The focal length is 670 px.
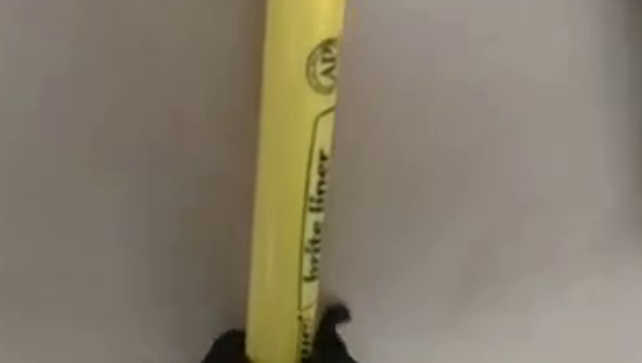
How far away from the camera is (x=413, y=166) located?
88 millimetres

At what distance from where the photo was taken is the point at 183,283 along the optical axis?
87 mm

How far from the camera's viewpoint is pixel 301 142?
0.076m

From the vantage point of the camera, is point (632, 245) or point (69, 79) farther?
point (632, 245)

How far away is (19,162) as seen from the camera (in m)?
0.075

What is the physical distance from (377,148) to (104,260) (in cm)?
3.7

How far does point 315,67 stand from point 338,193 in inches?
0.77

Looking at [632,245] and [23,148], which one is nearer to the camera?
[23,148]

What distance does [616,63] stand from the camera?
0.088 metres

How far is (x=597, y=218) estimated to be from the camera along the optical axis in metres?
0.098

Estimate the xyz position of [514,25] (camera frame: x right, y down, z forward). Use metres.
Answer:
(0.021, -0.017, 0.083)

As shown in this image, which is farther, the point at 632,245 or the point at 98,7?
the point at 632,245

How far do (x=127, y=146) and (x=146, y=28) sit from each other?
1.5 cm

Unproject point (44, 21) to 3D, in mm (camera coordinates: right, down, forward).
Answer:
(-29, -17, 69)

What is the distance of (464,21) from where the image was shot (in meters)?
0.081

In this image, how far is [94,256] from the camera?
0.082 meters

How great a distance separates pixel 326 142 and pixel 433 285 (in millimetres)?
31

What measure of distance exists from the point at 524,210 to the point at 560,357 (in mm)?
29

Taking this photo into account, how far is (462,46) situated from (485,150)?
0.014 meters

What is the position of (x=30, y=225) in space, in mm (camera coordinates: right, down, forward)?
(-36, 5, 78)

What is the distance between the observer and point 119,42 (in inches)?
2.78
